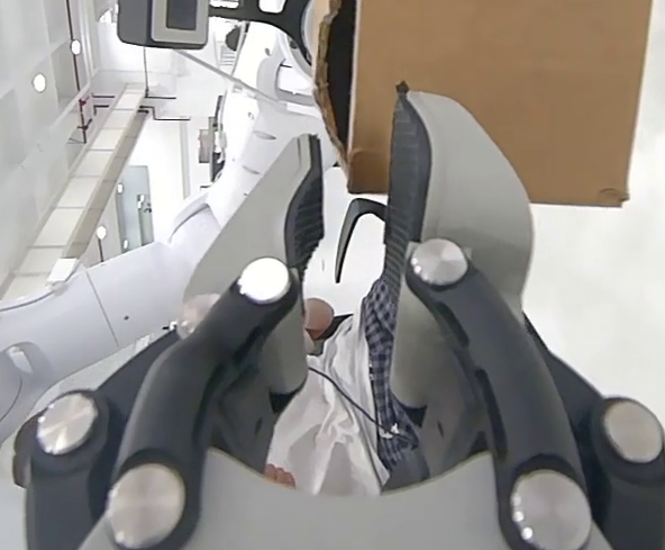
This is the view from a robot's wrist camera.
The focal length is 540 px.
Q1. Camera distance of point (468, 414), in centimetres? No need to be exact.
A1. 8 cm.

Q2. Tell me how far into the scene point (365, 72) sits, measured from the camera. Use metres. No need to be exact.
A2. 0.13 m.

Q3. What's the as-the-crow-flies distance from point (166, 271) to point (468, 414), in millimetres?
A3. 477 mm.

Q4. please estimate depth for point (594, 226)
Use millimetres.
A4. 360 mm.

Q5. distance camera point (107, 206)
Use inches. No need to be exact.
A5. 246 in.

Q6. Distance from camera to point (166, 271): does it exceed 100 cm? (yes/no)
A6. No.

